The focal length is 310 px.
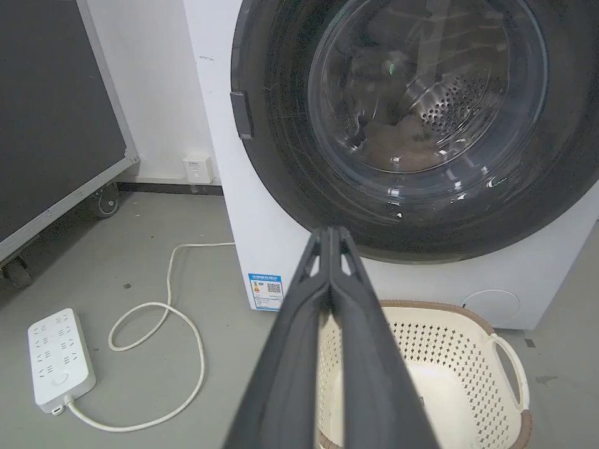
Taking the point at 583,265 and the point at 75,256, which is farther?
the point at 75,256

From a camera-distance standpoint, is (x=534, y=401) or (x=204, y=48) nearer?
(x=204, y=48)

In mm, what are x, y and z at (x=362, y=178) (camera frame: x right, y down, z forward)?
(104, -76, 500)

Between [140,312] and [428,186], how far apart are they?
2.366ft

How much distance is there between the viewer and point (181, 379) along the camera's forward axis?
62.7 cm

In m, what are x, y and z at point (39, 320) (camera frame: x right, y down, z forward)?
(-0.636, 0.235, 0.800)

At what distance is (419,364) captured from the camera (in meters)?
0.577

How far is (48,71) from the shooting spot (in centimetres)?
84.9

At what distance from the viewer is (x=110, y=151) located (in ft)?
3.593

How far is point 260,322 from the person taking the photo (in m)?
0.712

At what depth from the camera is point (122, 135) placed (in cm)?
114.5

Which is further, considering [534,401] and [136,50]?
[136,50]

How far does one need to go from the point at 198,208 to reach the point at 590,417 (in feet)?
3.929

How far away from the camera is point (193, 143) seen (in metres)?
1.150

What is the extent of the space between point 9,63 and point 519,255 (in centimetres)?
118.2

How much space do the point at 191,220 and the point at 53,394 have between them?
0.611 meters

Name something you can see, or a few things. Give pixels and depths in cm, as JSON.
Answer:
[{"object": "black wheeled case", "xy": [24, 112], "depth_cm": 79.9}, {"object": "door", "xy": [437, 112], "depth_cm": 42.6}]

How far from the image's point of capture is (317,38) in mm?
384
